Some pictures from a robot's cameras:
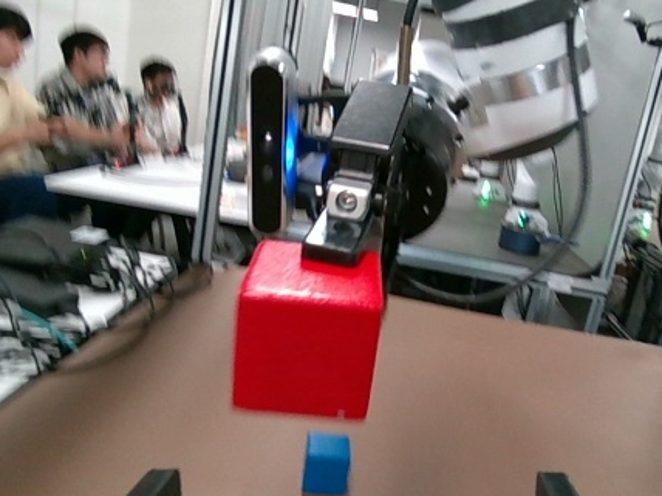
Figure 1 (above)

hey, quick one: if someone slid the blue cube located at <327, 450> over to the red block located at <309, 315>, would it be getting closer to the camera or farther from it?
closer

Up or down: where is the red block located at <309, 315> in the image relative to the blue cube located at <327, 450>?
up

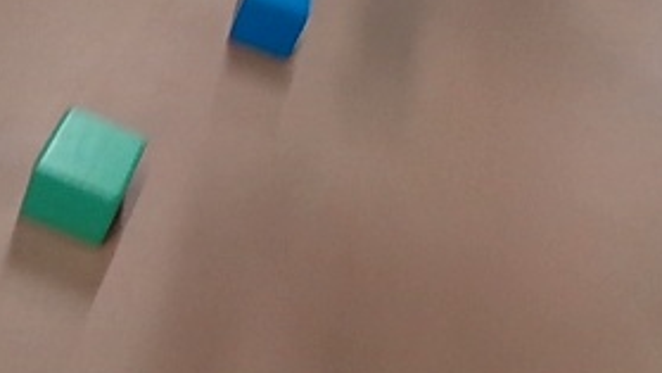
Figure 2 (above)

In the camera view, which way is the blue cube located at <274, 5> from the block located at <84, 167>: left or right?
right

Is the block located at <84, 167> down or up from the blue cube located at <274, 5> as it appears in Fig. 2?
down

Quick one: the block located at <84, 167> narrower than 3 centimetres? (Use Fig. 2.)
No.

